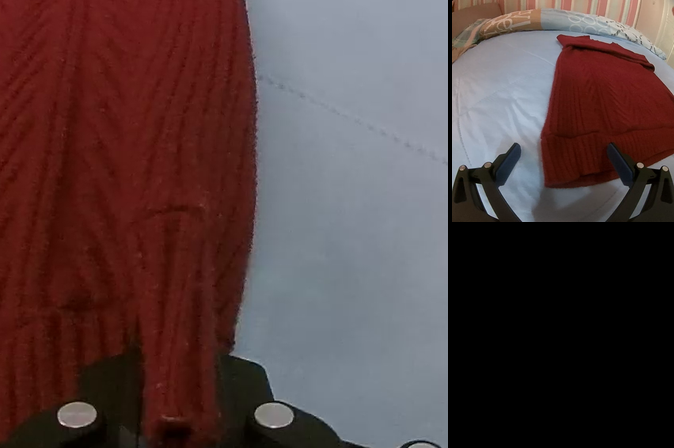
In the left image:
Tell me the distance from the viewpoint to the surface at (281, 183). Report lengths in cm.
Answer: 17.2 cm
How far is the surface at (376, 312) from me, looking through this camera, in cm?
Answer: 14.3 cm
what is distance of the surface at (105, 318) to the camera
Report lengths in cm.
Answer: 14.1 cm
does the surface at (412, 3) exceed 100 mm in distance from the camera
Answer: yes
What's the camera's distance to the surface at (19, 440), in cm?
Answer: 7.0 cm
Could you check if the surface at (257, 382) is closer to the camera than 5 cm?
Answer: no
